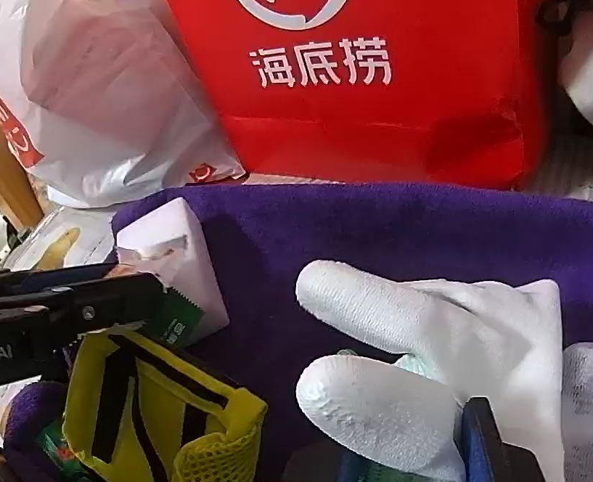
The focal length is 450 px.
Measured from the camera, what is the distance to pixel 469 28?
179 mm

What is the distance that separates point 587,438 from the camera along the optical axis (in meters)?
0.105

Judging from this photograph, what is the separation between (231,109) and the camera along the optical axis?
31.9 centimetres

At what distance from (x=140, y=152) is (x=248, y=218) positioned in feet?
0.444

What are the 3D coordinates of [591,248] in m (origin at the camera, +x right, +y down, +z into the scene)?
(0.134, 0.001, 0.173)

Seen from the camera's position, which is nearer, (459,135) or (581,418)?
(581,418)

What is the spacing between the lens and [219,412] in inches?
6.41

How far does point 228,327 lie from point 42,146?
0.760 feet

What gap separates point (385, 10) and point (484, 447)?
194 mm

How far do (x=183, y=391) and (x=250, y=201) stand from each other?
0.421ft

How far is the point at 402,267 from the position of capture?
229mm

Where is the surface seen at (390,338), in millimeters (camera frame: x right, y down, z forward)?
(27, 28, 126)

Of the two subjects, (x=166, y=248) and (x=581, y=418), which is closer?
(x=581, y=418)

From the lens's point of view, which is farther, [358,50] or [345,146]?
[345,146]

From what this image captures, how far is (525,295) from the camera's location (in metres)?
0.142

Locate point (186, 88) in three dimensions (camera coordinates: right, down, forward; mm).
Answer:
(-93, -122, 342)

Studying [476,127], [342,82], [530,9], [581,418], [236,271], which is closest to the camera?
[581,418]

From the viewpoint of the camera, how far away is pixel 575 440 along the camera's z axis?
0.107 metres

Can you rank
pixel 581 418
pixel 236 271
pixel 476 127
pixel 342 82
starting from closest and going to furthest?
pixel 581 418, pixel 476 127, pixel 342 82, pixel 236 271

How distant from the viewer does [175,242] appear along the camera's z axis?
0.244 meters

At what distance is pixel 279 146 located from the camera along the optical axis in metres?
0.314

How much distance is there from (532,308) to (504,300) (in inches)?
0.42

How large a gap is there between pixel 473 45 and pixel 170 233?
0.185m
